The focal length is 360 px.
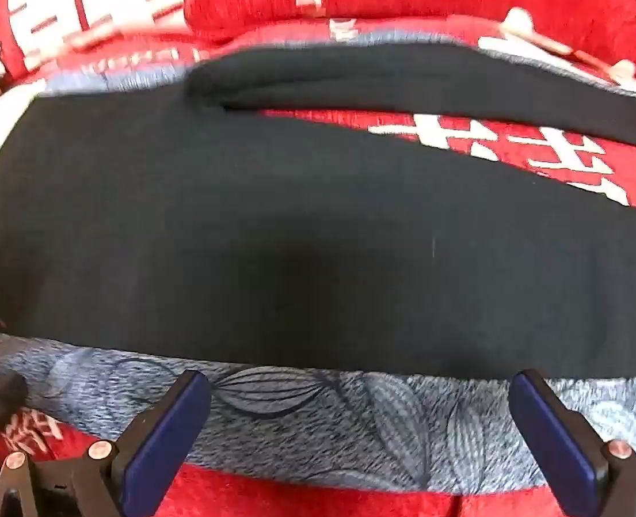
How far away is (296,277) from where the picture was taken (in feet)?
0.548

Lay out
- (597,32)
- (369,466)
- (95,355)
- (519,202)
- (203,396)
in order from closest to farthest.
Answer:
(203,396) < (369,466) < (95,355) < (519,202) < (597,32)

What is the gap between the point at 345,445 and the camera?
0.134 meters

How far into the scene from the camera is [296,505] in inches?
5.65

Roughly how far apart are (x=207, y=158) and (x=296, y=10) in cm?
30.9

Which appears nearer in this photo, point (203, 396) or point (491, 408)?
point (203, 396)

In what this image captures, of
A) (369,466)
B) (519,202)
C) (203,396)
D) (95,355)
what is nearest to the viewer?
(203,396)

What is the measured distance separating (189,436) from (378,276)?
0.109m

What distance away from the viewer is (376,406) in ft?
0.459

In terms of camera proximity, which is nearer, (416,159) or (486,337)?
(486,337)

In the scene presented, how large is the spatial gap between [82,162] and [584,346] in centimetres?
35.2

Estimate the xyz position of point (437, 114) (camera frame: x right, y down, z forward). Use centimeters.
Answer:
(8.5, -10.7, 23.7)

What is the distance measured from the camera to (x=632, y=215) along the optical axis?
0.582 feet

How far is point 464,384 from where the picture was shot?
0.140m

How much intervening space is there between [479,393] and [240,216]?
145 mm

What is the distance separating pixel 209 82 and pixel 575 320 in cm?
26.9

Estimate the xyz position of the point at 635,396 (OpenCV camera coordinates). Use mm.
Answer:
(174, 77, 127)

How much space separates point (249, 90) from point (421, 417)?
0.731 feet

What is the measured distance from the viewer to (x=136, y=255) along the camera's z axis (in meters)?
0.180

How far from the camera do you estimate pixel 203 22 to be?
40.4 centimetres

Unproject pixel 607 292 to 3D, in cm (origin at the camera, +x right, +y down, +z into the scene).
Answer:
(16.5, 1.8, 15.4)

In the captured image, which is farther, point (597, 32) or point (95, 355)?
point (597, 32)

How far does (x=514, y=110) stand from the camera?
23.1 cm
